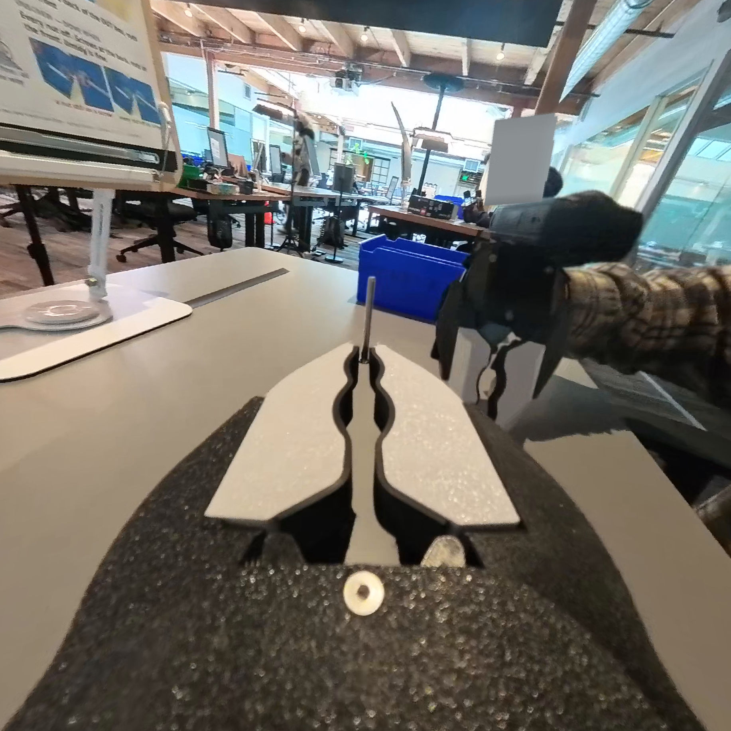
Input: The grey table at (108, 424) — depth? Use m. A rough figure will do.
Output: 0.24 m
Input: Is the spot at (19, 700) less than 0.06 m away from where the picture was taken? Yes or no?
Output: no
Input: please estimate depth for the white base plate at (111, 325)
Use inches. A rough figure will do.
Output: 14 in
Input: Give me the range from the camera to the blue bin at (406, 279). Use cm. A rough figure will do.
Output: 57 cm
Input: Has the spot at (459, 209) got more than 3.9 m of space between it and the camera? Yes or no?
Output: no
